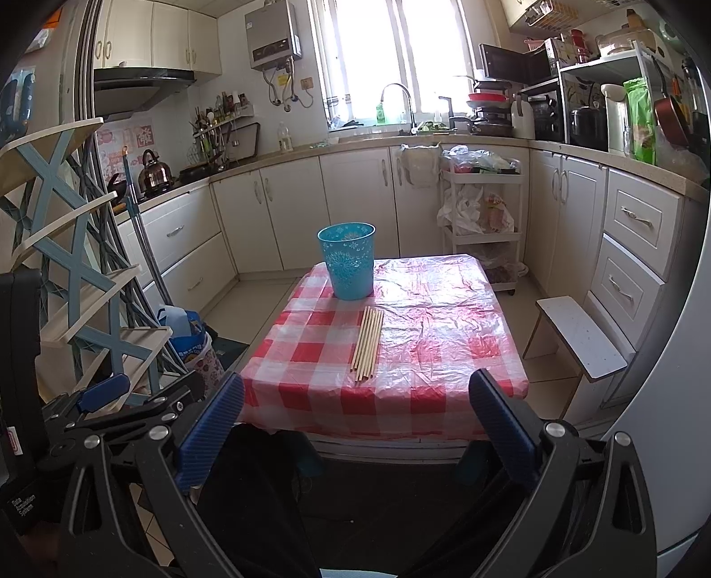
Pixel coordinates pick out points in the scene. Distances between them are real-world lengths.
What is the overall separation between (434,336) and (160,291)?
98.4cm

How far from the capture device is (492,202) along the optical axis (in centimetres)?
119.4

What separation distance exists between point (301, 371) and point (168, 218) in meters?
1.257

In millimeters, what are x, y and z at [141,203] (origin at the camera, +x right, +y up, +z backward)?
(-1031, 423, -992)

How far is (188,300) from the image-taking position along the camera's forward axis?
135.2 centimetres

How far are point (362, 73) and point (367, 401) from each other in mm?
2050

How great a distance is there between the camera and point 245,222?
1.613 m

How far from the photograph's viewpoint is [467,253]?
4.154ft

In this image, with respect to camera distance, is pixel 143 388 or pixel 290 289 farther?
pixel 290 289

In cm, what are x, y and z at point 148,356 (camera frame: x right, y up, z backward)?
(-42.7, -13.5, -43.8)

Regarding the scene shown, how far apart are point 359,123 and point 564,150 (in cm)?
136.1

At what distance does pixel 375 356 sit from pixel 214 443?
41.9cm

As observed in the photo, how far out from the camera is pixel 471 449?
0.519 metres

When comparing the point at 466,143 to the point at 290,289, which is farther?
the point at 290,289

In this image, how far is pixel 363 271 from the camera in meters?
0.633

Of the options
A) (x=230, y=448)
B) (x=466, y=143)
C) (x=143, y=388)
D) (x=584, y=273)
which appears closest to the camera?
(x=230, y=448)

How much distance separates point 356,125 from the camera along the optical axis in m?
1.692

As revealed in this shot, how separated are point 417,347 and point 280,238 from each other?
1346 millimetres

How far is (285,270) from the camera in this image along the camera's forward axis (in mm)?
1754

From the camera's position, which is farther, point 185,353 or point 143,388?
point 185,353

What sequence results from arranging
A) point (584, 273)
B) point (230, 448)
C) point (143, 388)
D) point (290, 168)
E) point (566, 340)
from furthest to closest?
point (290, 168), point (584, 273), point (566, 340), point (143, 388), point (230, 448)

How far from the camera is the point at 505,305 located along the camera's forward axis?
1202mm

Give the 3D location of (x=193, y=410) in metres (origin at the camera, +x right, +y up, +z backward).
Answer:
(-0.059, -0.043, -0.080)
